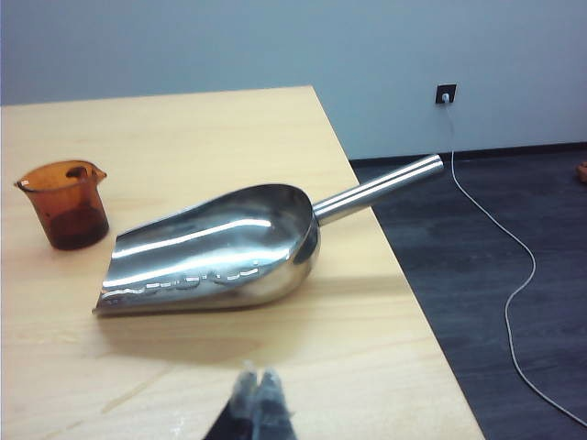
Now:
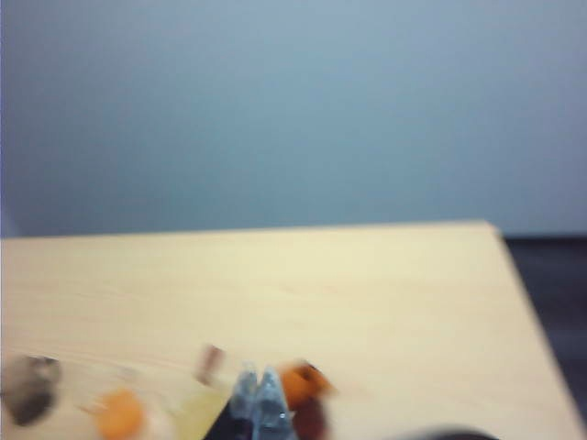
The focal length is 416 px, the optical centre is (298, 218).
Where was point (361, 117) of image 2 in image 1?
[193, 25]
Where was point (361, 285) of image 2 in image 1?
[173, 131]
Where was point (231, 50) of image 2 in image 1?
out of view
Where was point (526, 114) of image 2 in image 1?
[353, 33]
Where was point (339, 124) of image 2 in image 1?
[169, 31]
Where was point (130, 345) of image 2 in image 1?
out of view
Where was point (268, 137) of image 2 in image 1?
[84, 42]
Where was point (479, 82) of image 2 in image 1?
out of view
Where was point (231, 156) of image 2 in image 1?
[38, 66]
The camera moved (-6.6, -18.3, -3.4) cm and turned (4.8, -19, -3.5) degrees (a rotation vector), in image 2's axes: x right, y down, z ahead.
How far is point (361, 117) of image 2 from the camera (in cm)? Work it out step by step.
In image 1: (193, 25)
Lens distortion: small
With the camera's turn undone = (193, 25) rotated by (-4.8, 19, 3.5) degrees = (345, 68)
Shift in y = 68 - 117 = -49 px
Pixels from centre = 68 - 218 = -150 px
Depth = (focal length · move down - pixels from centre · move ahead) / shift = (416 · (-18.3) - (-150) · (-3.4)) / (-49) = (-7612.8 - 510) / (-49) = -8122.8 / (-49) = 165.8 cm
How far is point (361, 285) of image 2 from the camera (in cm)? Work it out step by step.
In image 1: (173, 131)
Lens distortion: small
With the camera's turn undone = (173, 131) rotated by (-4.8, 19, 3.5) degrees = (319, 167)
Shift in y = 167 - 285 = -118 px
Pixels from centre = 167 - 218 = -51 px
Depth = (focal length · move down - pixels from centre · move ahead) / shift = (416 · (-18.3) - (-51) · (-3.4)) / (-118) = (-7612.8 - 173.4) / (-118) = -7786.2 / (-118) = 66.0 cm
